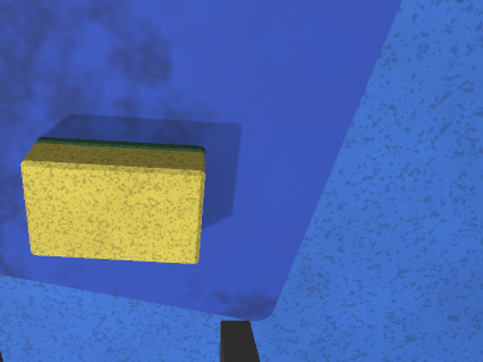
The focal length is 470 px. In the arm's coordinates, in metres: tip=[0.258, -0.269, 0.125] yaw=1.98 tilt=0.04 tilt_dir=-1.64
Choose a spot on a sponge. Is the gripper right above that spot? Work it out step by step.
Sponge: pixel (114, 200)
Spot straight below the gripper: (157, 122)
Offset right in the picture ≈ -0.020 m
Offset up in the picture ≈ -0.029 m
Picture right, in the arm's axes = (cos(yaw), sin(yaw)) = (cos(1.98), sin(1.98)) = (-0.398, 0.917)
Picture up, in the arm's axes = (-sin(yaw), cos(yaw)) = (-0.917, -0.398)
Move = offset right · picture right + offset up · picture up = -0.020 · (-0.398, 0.917) + (-0.029) · (-0.917, -0.398) = (0.035, -0.007) m
Target = tip + move = (0.258, -0.269) + (0.035, -0.007) = (0.293, -0.276) m
Length of the move = √(0.035² + (-0.007)²) = 0.036 m
Lined up (within 0.02 m)? 0.036 ≥ 0.02, so no
